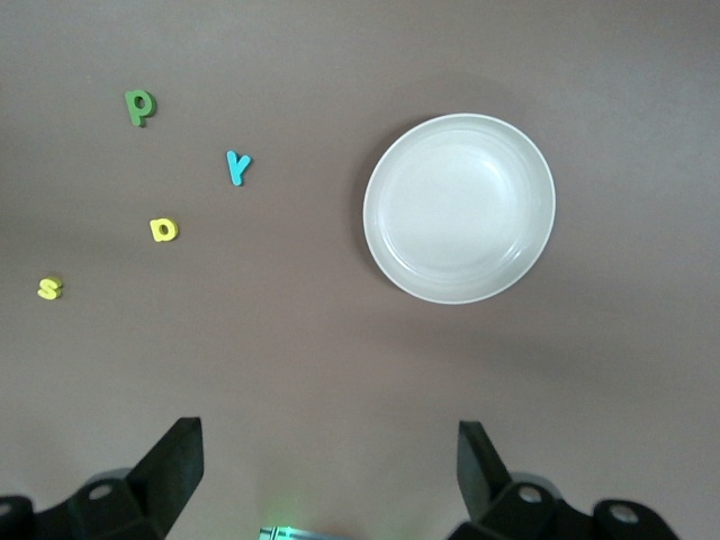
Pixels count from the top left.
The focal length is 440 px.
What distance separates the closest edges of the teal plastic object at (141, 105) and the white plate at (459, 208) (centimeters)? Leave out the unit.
22.4
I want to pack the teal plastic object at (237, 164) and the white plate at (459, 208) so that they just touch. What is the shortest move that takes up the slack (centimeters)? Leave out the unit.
12.1
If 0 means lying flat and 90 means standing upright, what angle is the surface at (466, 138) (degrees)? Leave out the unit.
16
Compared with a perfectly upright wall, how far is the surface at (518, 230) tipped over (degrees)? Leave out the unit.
71
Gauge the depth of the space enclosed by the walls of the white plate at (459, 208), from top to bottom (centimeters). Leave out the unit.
1.9
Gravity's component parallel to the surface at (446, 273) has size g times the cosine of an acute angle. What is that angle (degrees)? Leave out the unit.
77
